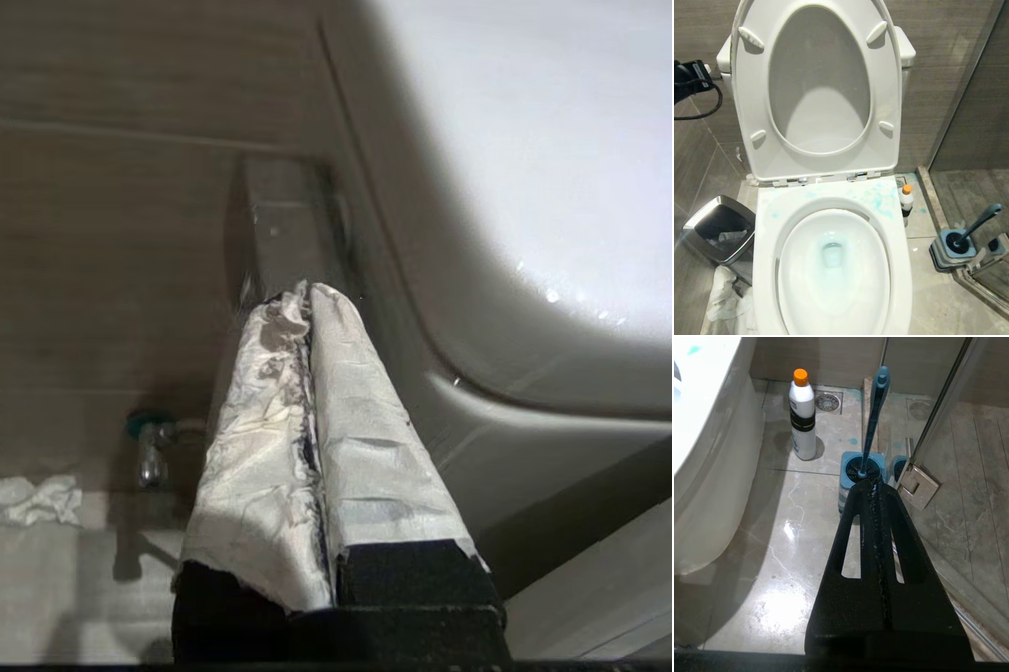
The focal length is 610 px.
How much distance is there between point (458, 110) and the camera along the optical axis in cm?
15.4

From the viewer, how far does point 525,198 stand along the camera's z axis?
0.14m

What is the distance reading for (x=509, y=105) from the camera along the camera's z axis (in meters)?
0.16

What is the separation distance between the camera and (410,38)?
167 mm
